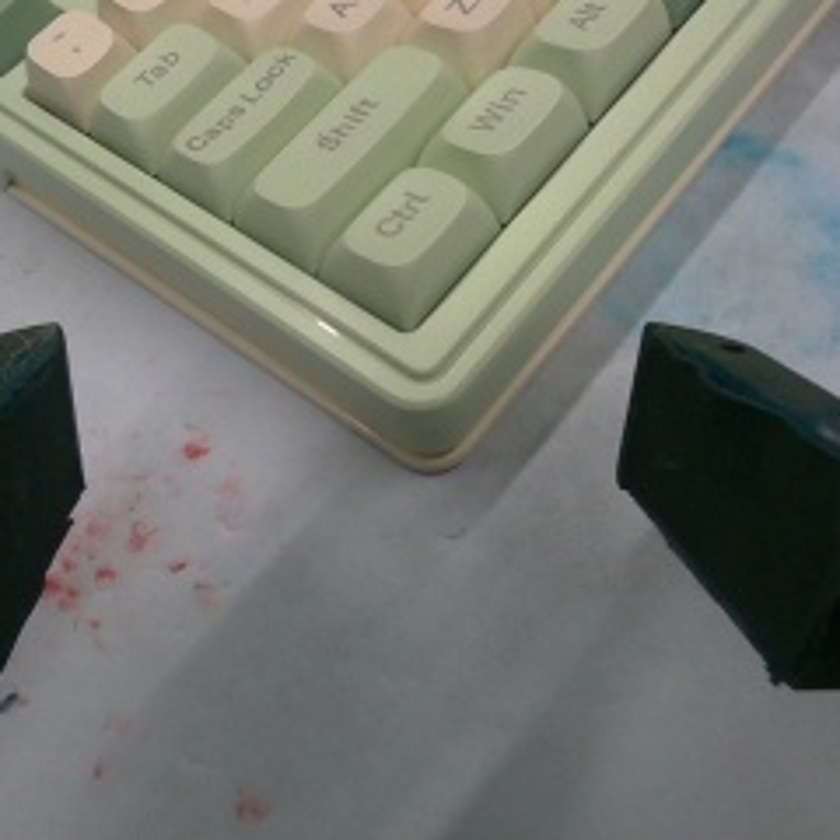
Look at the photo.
depth from camera for the Ctrl key seen at column 421, row 232
[cm]

10.7 cm

Could you estimate how far the keyboard is from the camera, in cm?

11.7 cm

Let's figure out how wide the Ctrl key seen at column 421, row 232 is. [cm]

2.2 cm

